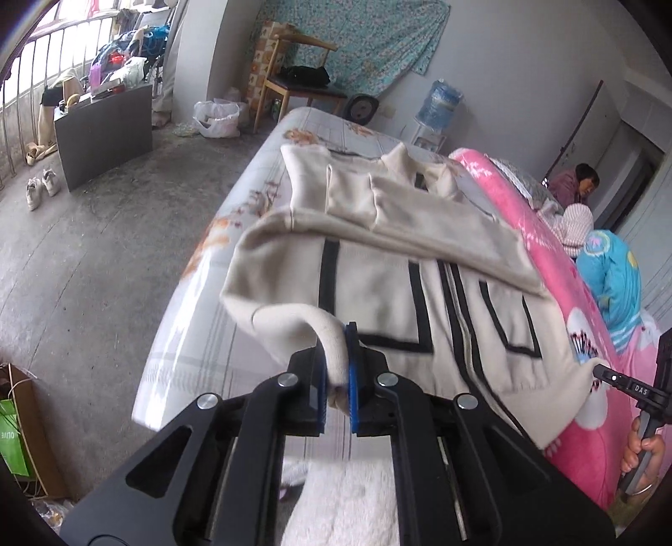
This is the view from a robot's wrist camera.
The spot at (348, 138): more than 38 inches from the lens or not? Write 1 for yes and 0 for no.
0
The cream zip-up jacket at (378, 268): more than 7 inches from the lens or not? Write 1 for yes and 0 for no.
1
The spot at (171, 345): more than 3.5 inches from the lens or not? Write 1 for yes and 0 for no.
1
